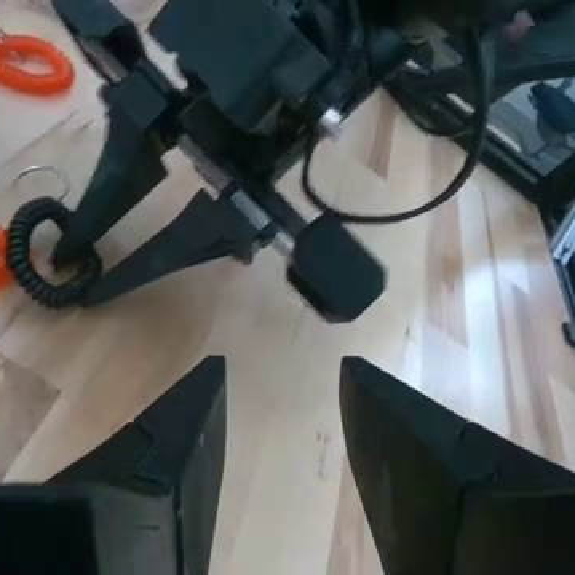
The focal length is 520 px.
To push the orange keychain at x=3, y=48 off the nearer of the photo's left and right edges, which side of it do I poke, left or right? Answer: right
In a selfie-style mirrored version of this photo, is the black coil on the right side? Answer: yes
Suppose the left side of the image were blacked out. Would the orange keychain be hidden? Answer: yes
